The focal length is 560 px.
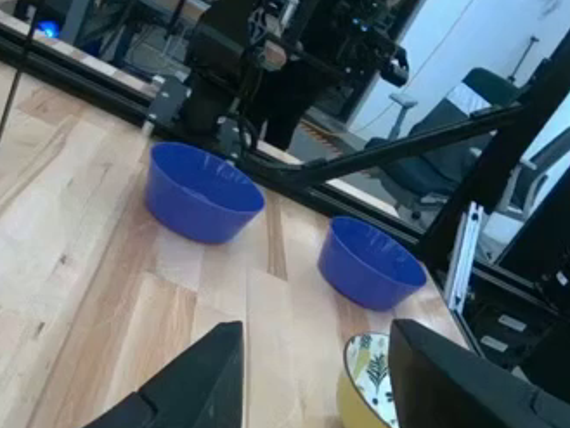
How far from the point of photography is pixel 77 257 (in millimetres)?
407

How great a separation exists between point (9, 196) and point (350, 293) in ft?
1.078

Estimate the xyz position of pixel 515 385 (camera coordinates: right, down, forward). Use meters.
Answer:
(0.032, 0.024, 0.076)

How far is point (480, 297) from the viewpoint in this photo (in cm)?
81.2

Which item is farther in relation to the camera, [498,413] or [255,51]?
[255,51]

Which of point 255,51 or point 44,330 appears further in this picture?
point 255,51

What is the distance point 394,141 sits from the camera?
729 millimetres

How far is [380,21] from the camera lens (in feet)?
6.788

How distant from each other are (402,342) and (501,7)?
14.476ft

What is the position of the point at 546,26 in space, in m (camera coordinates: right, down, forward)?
(1.848, -1.318, 4.092)

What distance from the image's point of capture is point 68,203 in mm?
465

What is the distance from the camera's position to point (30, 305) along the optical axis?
34.2cm

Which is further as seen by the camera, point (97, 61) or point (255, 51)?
point (97, 61)

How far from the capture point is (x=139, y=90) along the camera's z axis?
0.747 meters

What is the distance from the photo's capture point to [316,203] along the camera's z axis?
2.451 feet

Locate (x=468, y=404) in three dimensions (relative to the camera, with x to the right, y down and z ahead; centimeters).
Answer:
(2.4, 2.5, 7.3)

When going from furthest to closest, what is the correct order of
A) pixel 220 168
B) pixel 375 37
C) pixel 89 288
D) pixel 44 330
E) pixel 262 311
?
pixel 375 37
pixel 220 168
pixel 262 311
pixel 89 288
pixel 44 330

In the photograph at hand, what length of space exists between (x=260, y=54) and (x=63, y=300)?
1.272 feet

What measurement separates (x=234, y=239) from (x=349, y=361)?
0.751 ft

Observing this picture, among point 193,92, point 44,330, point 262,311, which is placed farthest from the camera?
point 193,92

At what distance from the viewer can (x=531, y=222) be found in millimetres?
3020

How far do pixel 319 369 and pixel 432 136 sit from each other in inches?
15.06

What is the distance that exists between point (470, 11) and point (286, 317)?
13.151 ft
